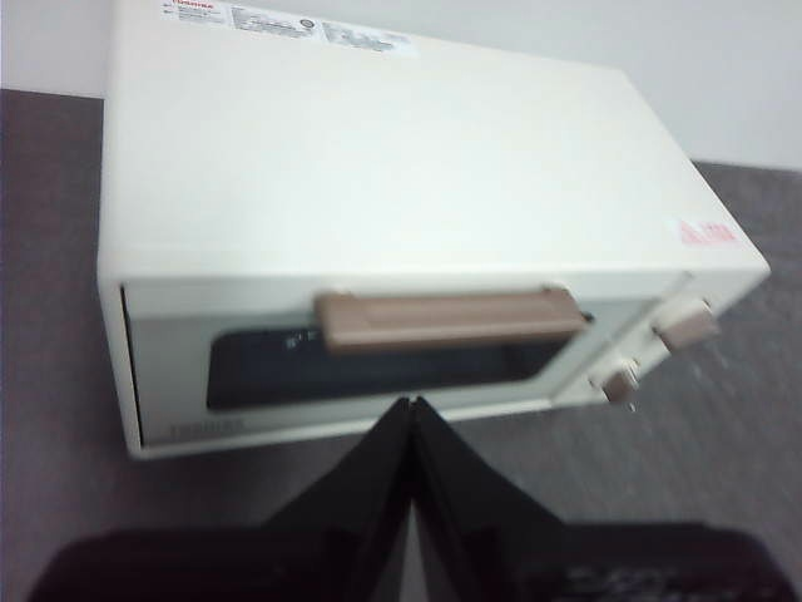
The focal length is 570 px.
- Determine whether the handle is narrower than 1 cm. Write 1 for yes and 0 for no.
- 0
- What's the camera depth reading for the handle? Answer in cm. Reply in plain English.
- 24.1 cm or so.
